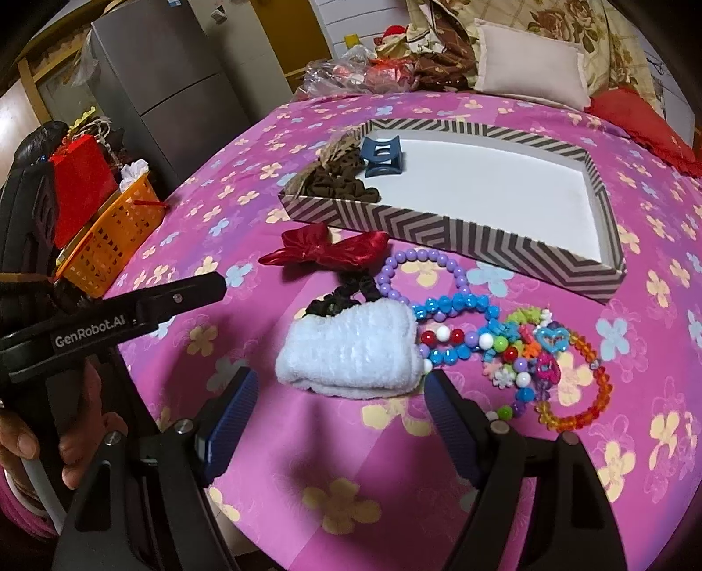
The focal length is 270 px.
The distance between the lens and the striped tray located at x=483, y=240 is 16.9 cm.
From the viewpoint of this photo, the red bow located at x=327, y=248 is 20.6 cm away.
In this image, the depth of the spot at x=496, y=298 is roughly 16.8 cm.
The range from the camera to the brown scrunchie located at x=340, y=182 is 27.1 cm.
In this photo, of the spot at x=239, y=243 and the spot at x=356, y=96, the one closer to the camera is the spot at x=239, y=243.
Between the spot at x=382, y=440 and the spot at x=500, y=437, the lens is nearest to the spot at x=500, y=437.
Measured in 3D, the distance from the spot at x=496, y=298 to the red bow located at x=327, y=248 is 13.3 cm.
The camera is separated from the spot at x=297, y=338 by 15.4 cm.
